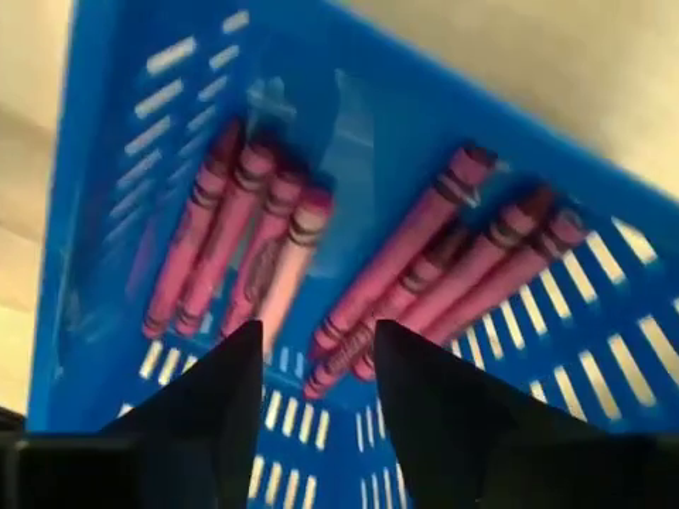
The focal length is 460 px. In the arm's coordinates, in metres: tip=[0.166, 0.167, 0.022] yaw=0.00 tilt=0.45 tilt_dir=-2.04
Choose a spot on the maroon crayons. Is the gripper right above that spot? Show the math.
Maroon crayons: at (398, 283)
Where the gripper would land: (339, 251)
Error right in the picture: about 0.018 m
Error up in the picture: about -0.004 m
Picture right, in the arm's axes = (cos(yaw), sin(yaw)) = (cos(0.00), sin(0.00)) = (1.000, 0.000)
Picture up, in the arm's axes = (-sin(yaw), cos(yaw)) = (0.000, 1.000)
Move = error right * picture right + error up * picture up = 0.018 * (1.000, 0.000) + (-0.004) * (0.000, 1.000) = (0.018, -0.004) m
Target = tip + move = (0.166, 0.167) + (0.018, -0.004) = (0.184, 0.163) m
Distance to move = sqrt(0.018^2 + (-0.004)^2) = 0.018 m
Lined up (within 0.02 m)? 0.018 < 0.02, so yes
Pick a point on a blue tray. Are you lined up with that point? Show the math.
Blue tray: at (623, 352)
Where the gripper would land: (339, 251)
Error right in the picture: about 0.062 m
Error up in the picture: about 0.011 m, ignoring height (the point only appears below the landing spot because of the viewpoint)
Picture right, in the arm's axes = (cos(yaw), sin(yaw)) = (cos(0.00), sin(0.00)) = (1.000, 0.000)
Picture up, in the arm's axes = (-sin(yaw), cos(yaw)) = (0.000, 1.000)
Move = error right * picture right + error up * picture up = 0.062 * (1.000, 0.000) + 0.011 * (0.000, 1.000) = (0.062, 0.011) m
Target = tip + move = (0.166, 0.167) + (0.062, 0.011) = (0.228, 0.178) m
Distance to move = sqrt(0.062^2 + 0.011^2) = 0.063 m
Lined up (within 0.02 m)? 0.063 >= 0.02, so no
